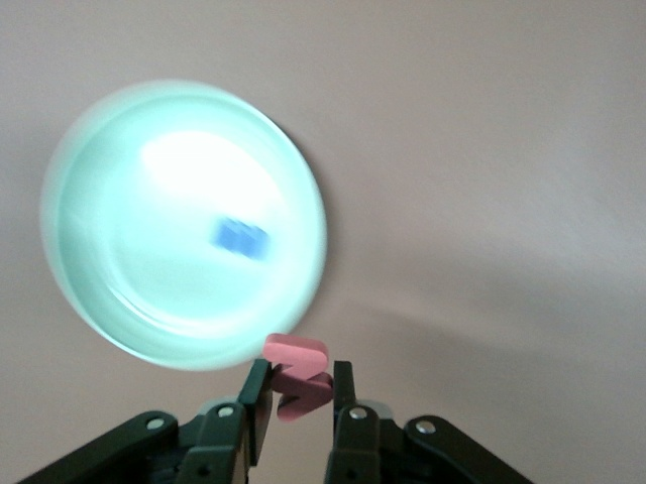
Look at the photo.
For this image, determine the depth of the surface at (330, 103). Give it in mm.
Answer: That's 283mm.
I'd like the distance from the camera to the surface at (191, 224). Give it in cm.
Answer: Looks like 29cm.
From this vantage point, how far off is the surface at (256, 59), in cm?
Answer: Approximately 28cm.
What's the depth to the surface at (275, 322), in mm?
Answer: Estimated at 278mm.
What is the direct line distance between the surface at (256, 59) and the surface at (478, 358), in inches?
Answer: approx 11in
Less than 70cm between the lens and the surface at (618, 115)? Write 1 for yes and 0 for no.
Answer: 1
